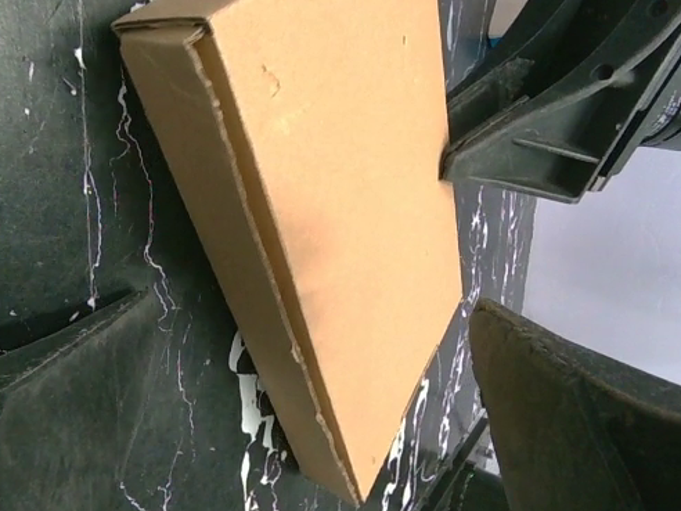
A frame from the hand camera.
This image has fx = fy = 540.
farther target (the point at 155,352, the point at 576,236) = the point at 576,236
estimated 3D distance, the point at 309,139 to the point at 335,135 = 1.4 cm
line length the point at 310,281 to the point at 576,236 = 60.0 cm
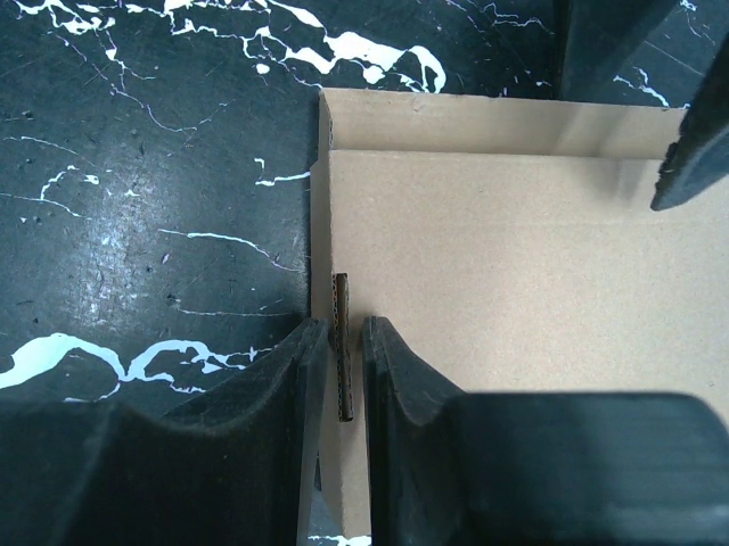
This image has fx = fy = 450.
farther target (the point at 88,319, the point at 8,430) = the point at 88,319
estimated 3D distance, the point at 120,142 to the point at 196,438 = 14.7 cm
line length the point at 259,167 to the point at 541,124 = 11.7 cm
